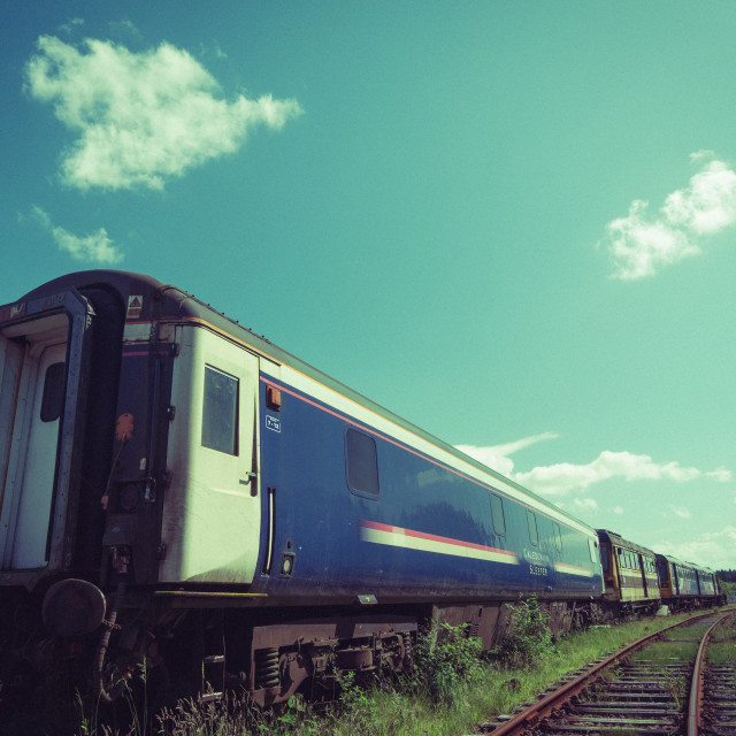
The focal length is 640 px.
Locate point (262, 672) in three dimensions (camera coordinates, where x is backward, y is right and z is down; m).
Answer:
(-5.31, -0.87, 2.51)

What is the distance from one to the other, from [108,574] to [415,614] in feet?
15.5

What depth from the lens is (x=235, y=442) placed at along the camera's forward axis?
5.08 m

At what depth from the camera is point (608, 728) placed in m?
6.06

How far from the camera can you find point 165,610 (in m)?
4.36

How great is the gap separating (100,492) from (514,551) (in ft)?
28.0

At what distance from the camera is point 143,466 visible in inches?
181

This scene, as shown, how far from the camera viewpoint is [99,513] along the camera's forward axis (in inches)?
187

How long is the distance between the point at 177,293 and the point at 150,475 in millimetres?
1492

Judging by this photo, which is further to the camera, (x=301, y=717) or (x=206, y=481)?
(x=301, y=717)

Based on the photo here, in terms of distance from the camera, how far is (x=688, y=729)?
589 centimetres

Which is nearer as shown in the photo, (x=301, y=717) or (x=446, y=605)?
(x=301, y=717)

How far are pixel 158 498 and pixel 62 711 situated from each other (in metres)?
2.13

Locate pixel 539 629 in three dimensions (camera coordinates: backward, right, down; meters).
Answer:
(-10.92, 2.91, 4.43)

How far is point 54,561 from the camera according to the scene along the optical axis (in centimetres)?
451

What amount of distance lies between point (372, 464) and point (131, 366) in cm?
308

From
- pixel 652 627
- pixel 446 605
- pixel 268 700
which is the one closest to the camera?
pixel 268 700

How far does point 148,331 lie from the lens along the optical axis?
5.04 metres

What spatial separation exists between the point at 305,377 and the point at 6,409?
2.59m

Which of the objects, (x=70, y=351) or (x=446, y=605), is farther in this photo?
(x=446, y=605)

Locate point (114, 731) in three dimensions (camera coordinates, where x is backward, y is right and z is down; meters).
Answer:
(-5.02, -1.97, 2.83)

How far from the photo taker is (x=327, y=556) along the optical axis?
5.91 m

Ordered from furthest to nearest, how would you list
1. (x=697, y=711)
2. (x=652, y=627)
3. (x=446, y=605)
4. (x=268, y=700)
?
(x=652, y=627) → (x=446, y=605) → (x=697, y=711) → (x=268, y=700)
